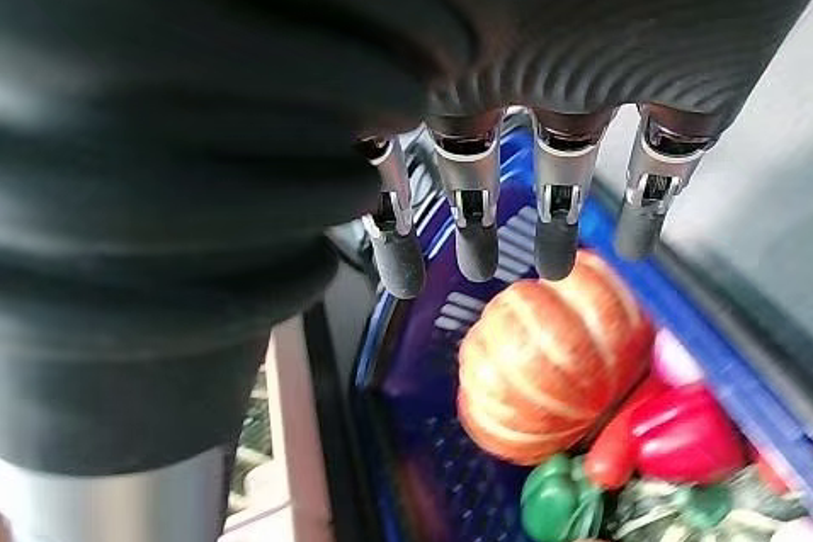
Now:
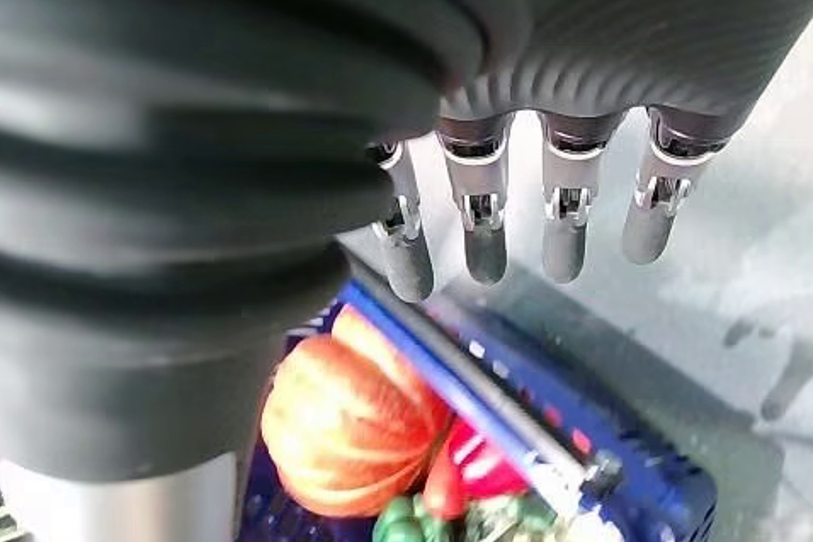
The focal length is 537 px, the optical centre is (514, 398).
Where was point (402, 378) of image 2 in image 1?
[603, 336]
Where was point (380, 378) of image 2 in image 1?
[583, 331]
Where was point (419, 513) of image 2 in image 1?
[577, 476]
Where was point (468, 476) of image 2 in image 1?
[647, 450]
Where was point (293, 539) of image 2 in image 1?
[454, 465]
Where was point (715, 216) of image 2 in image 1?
out of view
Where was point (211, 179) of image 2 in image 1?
on the gripper
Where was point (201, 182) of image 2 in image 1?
on the gripper
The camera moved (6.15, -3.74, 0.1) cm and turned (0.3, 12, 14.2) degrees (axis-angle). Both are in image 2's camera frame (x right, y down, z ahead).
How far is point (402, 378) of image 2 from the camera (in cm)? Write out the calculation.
In image 1: (603, 336)
Lens distortion: small
Without the rotation = (603, 336) rotated by (-0.3, -12, -14.2) degrees = (473, 333)
Parallax in x = 473 - 402 = 71 px
Pixels from centre = 473 - 514 = -41 px
Depth = (focal length * move right - pixels from centre * move ahead) / parallax = (537 * 6.15 - (-41) * 0.1) / 71 = (3302.55 - (-4.1)) / 71 = 3306.65 / 71 = 46.6 cm
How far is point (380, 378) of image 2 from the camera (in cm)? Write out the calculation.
In image 1: (583, 331)
Lens distortion: small
Without the rotation = (583, 331) rotated by (-0.3, -12, -14.2) degrees = (453, 333)
Parallax in x = 453 - 380 = 73 px
Pixels from centre = 453 - 514 = -61 px
Depth = (focal length * move right - pixels from centre * move ahead) / parallax = (537 * 6.15 - (-61) * 0.1) / 73 = (3302.55 - (-6.1)) / 73 = 3308.65 / 73 = 45.3 cm
